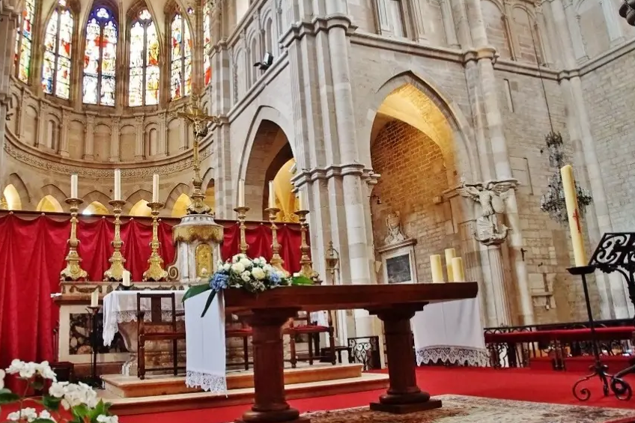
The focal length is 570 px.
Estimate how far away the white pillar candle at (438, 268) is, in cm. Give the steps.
Endpoints: (434, 254), (438, 282)
Real span ≈ 38.2 cm
Span in the image = sqrt((438 - 434)^2 + (282 - 254)^2) = 28 px
Distance = focal length * real span / span in the image = 570 * 38.2 / 28 = 777.6 cm
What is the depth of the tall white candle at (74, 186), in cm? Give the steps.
Endpoints: (74, 173), (74, 198)
Real span ≈ 35.5 cm
Span in the image = 198 - 173 = 25 px
Distance = focal length * real span / span in the image = 570 * 35.5 / 25 = 809.4 cm
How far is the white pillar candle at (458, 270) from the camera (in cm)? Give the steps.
Endpoints: (456, 256), (459, 282)
Real span ≈ 34.0 cm
Span in the image = sqrt((459 - 456)^2 + (282 - 256)^2) = 26 px
Distance = focal length * real span / span in the image = 570 * 34.0 / 26 = 745.4 cm
